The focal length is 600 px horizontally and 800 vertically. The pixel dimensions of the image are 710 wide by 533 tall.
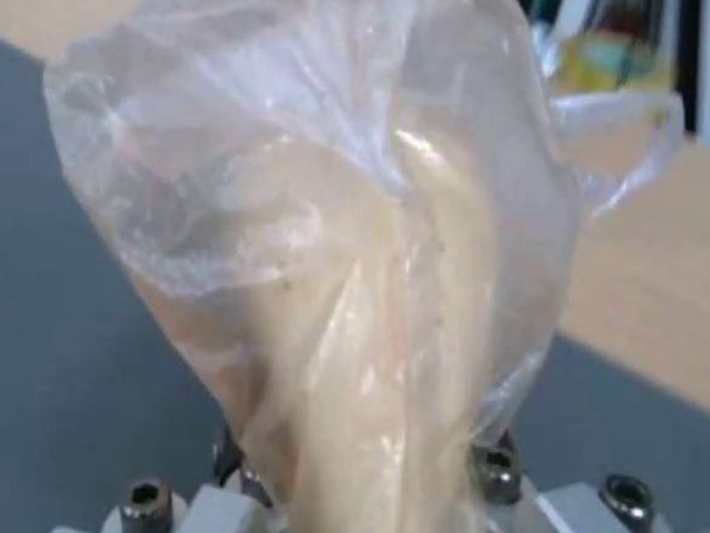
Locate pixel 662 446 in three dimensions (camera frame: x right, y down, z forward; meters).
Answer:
(0.107, 0.048, 0.217)

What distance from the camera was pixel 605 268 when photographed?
282 mm

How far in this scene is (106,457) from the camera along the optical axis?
165 millimetres

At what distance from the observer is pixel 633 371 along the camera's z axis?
0.240m

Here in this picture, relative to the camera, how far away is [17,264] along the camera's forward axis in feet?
0.675

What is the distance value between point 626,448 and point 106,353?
0.178 m

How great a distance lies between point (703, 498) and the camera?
0.204 metres

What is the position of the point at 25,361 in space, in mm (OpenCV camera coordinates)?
(-106, 22, 180)

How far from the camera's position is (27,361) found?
180mm

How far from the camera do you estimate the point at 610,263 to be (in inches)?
11.24

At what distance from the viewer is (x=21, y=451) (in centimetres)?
16.0

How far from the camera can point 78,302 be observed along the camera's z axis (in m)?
0.201

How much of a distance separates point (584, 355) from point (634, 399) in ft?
0.068

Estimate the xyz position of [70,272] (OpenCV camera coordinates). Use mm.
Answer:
(-104, 1, 209)
